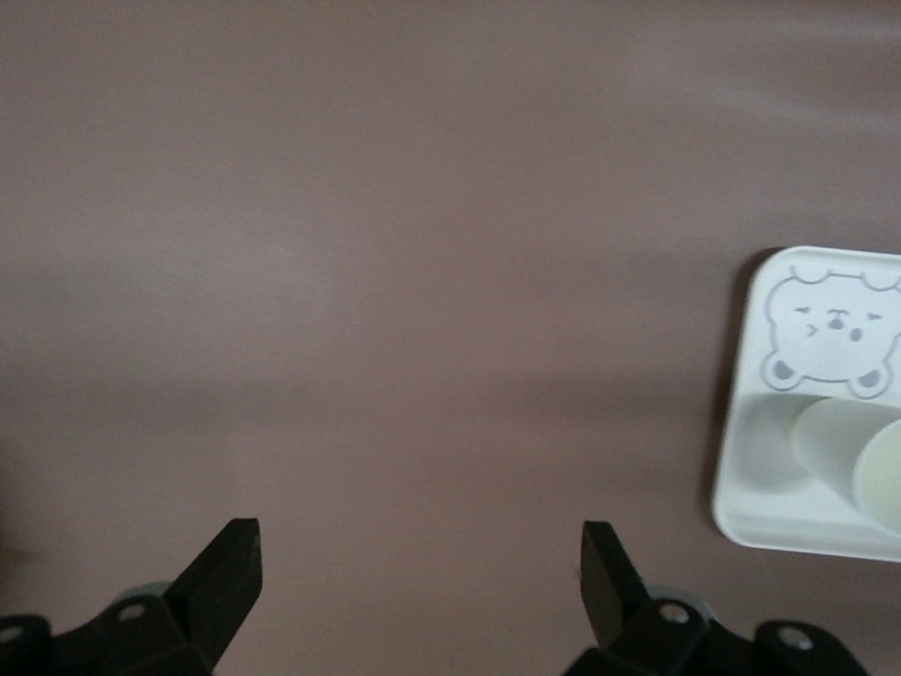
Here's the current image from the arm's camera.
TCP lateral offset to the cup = Right 25.1 cm.
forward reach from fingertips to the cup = 16.9 cm.
